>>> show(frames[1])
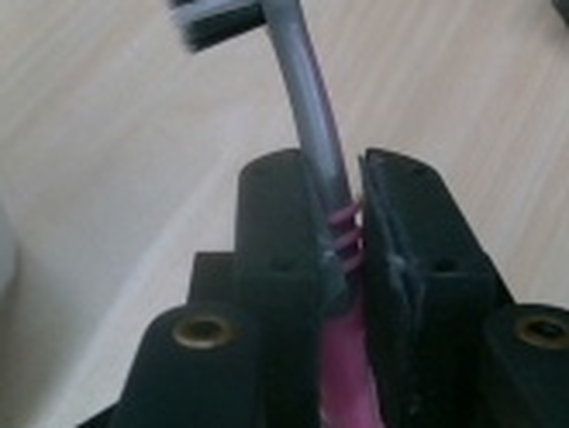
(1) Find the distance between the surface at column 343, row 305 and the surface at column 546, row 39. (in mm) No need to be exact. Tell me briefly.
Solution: I get 223 millimeters.
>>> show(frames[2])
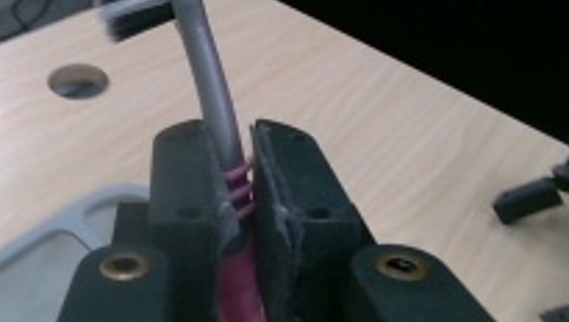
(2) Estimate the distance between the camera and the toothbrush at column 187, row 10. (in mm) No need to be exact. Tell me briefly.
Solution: Around 91 millimeters.
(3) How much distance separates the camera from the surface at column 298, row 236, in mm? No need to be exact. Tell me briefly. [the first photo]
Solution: Estimated at 83 millimeters.
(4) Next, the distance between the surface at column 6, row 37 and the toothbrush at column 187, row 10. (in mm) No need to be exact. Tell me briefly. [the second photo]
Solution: Around 1798 millimeters, point to point.
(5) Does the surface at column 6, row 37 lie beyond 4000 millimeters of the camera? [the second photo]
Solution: No
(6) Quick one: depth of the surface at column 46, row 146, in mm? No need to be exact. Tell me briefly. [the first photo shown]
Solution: I'd say 236 millimeters.
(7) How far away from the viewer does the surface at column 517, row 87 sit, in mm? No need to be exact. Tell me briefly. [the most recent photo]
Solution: Approximately 1217 millimeters.
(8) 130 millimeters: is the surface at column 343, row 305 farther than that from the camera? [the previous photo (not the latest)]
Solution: No
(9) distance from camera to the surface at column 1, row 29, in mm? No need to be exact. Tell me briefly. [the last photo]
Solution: About 1687 millimeters.
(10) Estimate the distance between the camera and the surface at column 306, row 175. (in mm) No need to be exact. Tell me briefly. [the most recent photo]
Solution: 90 millimeters or so.
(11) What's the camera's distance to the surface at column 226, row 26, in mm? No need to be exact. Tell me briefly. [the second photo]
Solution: The depth is 573 millimeters.
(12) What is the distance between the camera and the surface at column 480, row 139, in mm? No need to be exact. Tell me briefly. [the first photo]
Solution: Maybe 260 millimeters.
